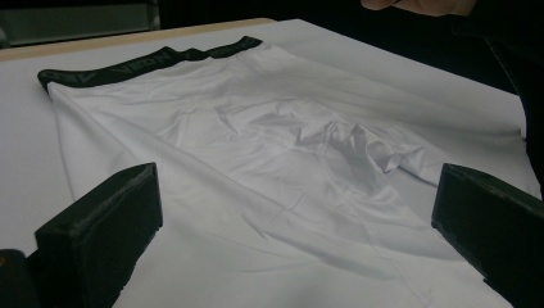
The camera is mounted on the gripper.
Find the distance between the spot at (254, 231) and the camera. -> About 0.189 m
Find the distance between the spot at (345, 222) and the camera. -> About 0.205 m
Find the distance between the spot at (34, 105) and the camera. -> About 0.258 m
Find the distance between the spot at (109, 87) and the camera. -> About 0.296 m
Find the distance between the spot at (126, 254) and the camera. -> About 0.067 m
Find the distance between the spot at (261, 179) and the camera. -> About 0.228 m
